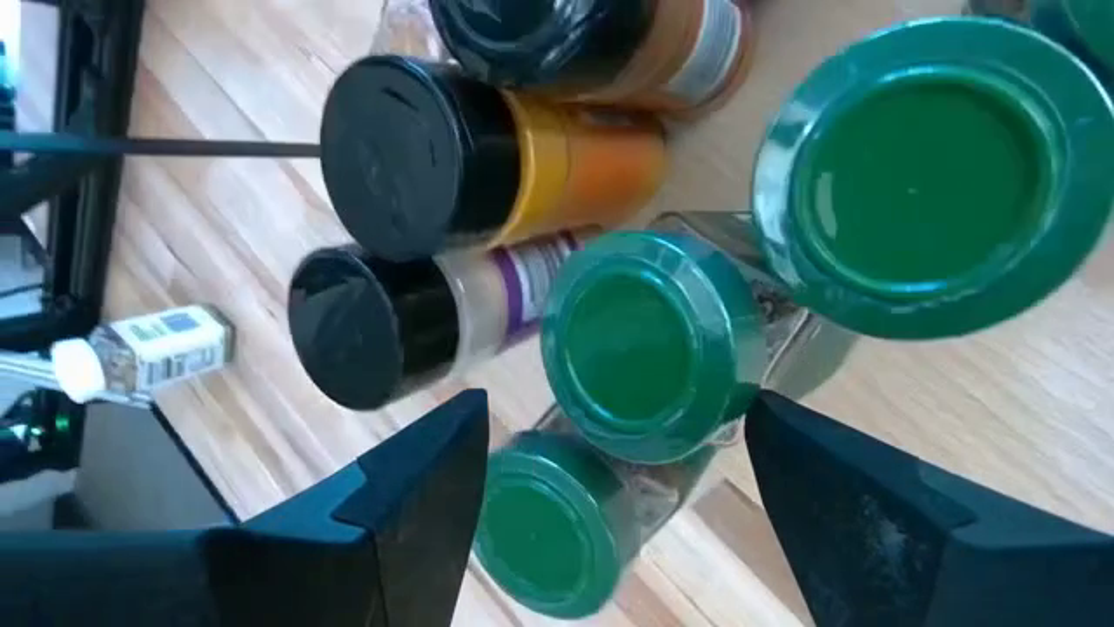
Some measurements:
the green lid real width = 3.9cm
